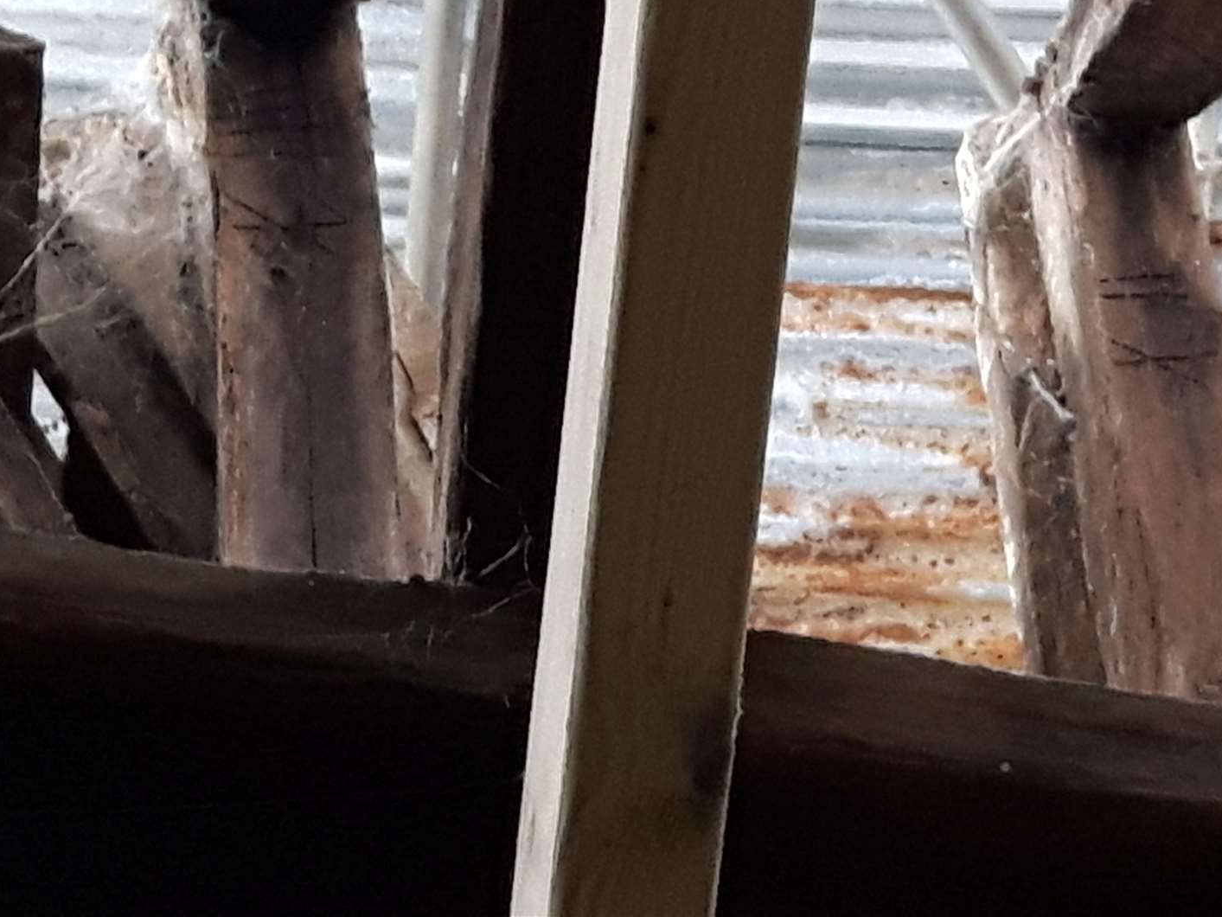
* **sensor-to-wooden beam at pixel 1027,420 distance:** 2.23 m
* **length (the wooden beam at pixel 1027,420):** 0.44 m
